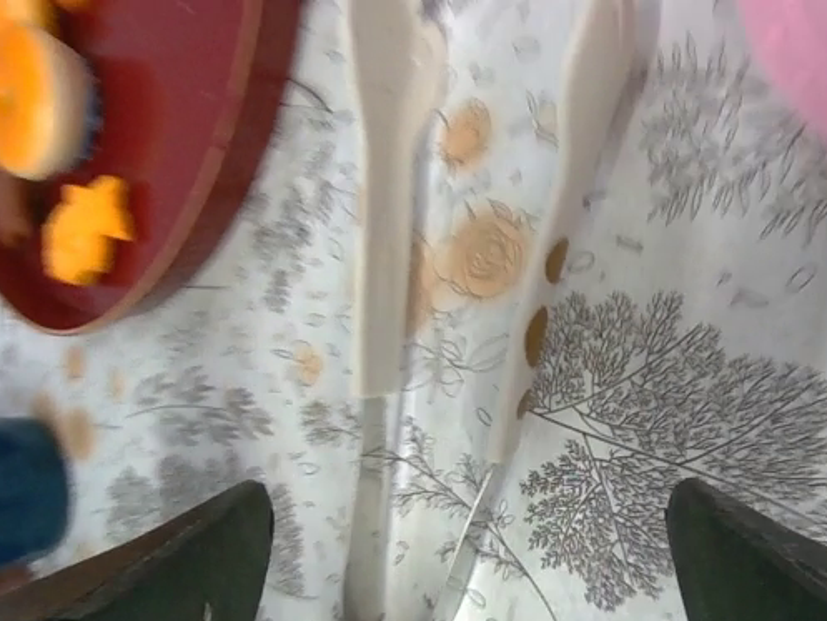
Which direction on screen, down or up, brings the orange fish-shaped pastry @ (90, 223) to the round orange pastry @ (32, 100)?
up
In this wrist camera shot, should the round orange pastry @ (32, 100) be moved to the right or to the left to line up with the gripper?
right
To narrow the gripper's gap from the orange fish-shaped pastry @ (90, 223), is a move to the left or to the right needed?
left
